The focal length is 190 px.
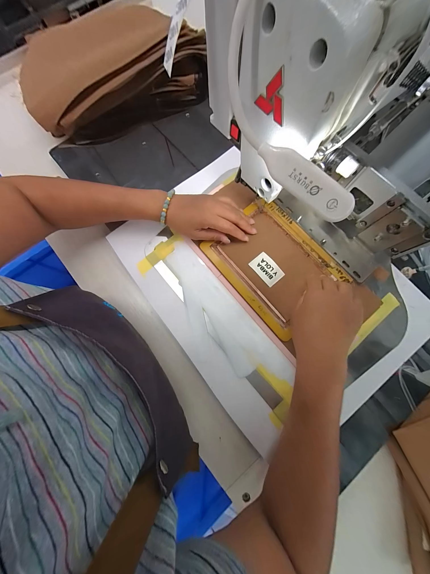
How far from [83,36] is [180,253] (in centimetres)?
54.4

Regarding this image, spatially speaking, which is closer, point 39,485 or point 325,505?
point 39,485

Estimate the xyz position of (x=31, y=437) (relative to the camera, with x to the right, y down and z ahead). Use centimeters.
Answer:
(-14.1, 11.6, 14.6)

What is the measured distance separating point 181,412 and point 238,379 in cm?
10.0

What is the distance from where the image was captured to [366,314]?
32.7 cm

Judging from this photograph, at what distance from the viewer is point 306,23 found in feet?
0.42

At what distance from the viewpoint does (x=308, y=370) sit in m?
0.24

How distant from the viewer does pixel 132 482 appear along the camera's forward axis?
0.17 meters

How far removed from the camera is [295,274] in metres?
0.34

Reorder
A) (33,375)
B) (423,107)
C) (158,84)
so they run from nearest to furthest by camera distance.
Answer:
(33,375) < (423,107) < (158,84)

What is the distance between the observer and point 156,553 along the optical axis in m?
0.14

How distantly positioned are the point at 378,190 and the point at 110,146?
0.56 m

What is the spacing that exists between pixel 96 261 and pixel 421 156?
562 mm

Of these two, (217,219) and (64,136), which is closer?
(217,219)

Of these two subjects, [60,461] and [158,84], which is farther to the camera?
[158,84]

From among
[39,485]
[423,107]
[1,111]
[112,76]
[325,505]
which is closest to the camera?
[39,485]

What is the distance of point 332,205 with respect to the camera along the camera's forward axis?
0.605ft

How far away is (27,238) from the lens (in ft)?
0.94

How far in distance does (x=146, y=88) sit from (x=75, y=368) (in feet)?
1.87

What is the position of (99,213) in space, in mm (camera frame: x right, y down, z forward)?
(-196, -124, 320)

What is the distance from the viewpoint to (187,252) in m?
0.36

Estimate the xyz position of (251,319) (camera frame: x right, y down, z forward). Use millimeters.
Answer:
(62, 56, 324)

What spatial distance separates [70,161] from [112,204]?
28.9cm
